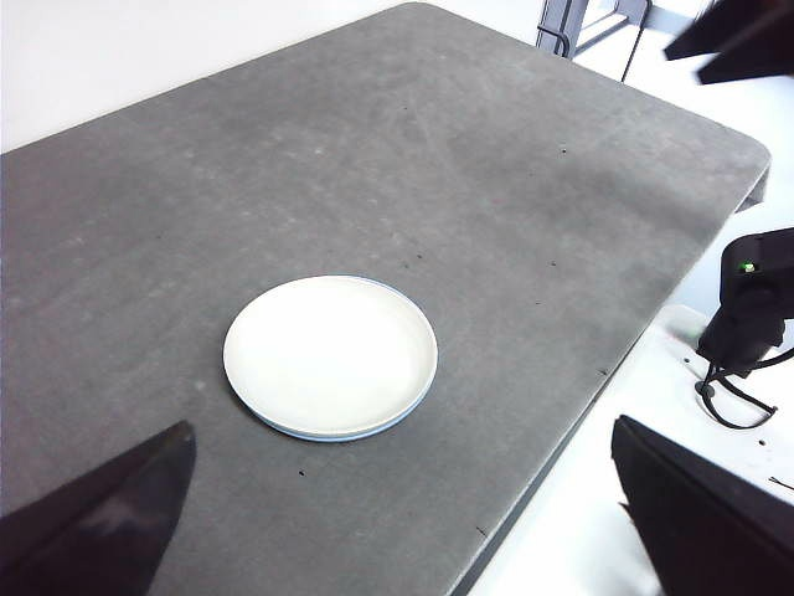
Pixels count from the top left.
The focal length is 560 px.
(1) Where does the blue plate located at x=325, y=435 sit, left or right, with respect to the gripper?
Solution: Left.
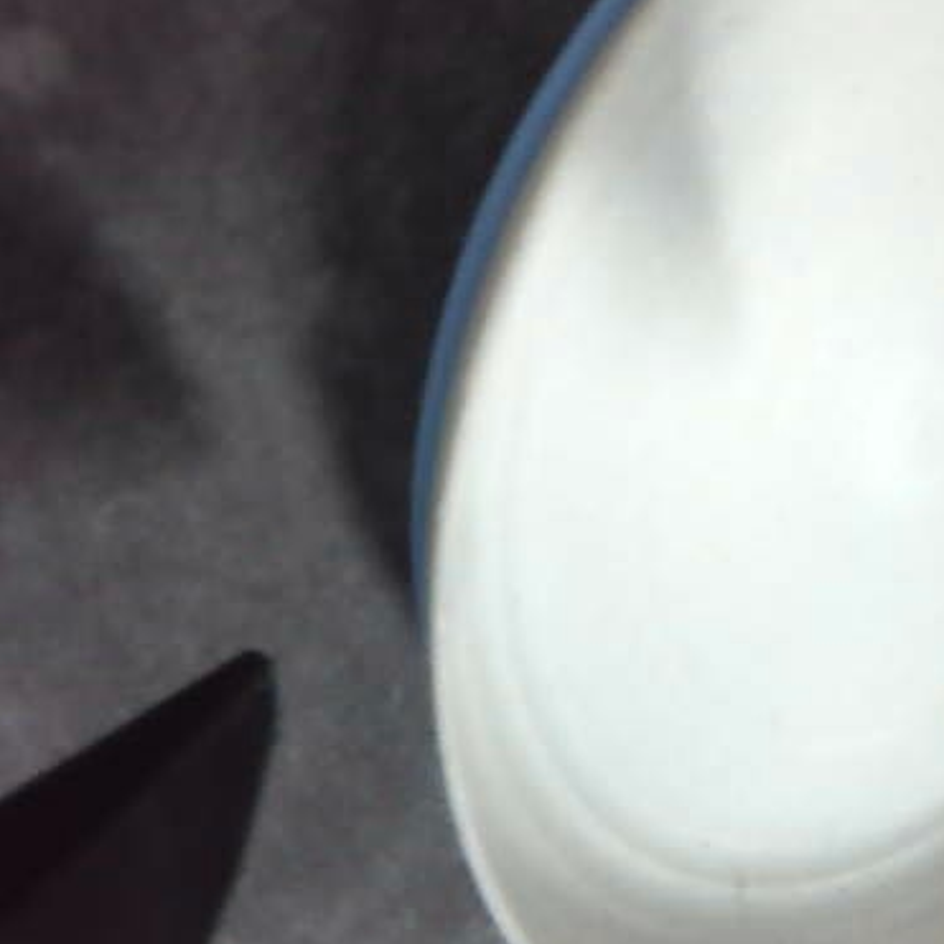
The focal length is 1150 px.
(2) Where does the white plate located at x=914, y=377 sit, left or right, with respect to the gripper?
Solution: Right.
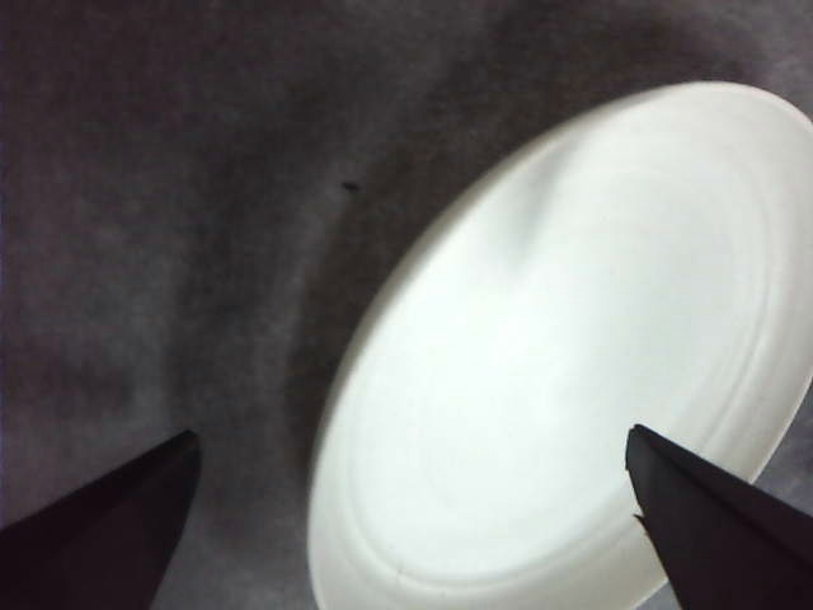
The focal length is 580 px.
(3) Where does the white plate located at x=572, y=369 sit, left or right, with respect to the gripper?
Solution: Right.
